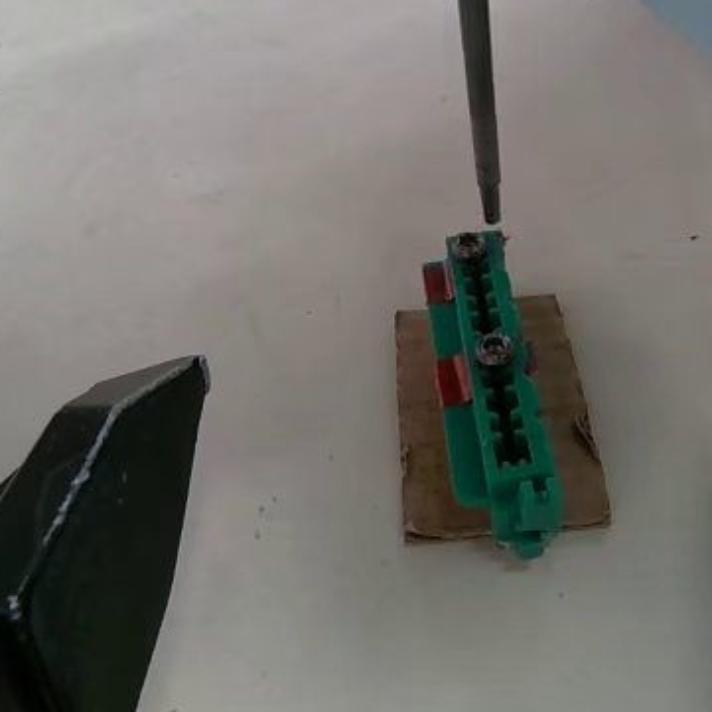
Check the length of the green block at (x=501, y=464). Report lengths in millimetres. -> I make the green block at (x=501, y=464) about 46 mm.
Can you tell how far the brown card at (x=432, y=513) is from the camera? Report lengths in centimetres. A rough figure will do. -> That's 11 cm.
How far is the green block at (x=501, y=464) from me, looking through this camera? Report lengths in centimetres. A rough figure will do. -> Maybe 10 cm.
